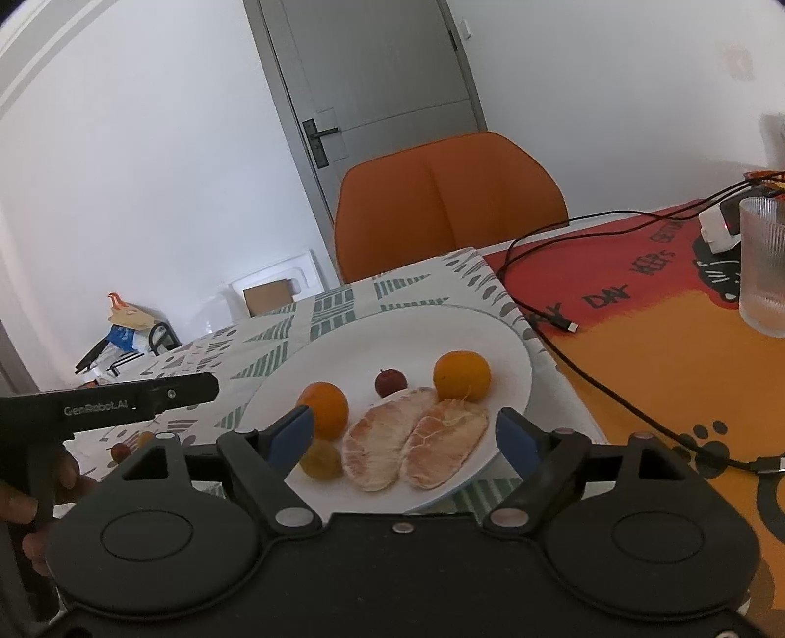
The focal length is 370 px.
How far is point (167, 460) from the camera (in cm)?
6.9
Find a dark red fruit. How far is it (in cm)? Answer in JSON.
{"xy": [391, 382], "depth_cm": 26.5}
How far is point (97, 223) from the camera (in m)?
1.43
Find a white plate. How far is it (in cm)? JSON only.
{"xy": [407, 339], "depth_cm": 30.5}
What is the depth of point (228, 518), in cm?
5.2
